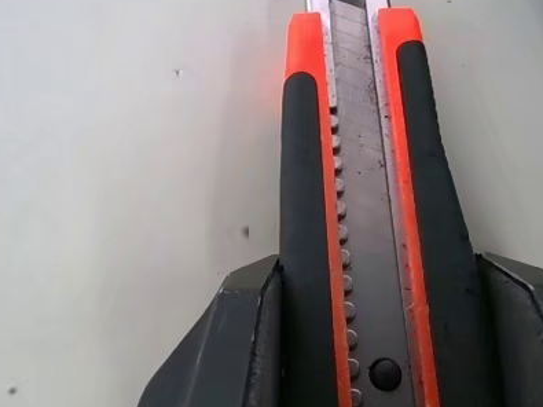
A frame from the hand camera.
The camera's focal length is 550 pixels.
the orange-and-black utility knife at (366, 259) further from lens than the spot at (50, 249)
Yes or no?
no

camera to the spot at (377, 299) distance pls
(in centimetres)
8.6

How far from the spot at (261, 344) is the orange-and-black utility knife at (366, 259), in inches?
1.1

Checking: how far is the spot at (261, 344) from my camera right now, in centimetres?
6.8

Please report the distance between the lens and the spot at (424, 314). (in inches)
3.2

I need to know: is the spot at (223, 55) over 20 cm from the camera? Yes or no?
no

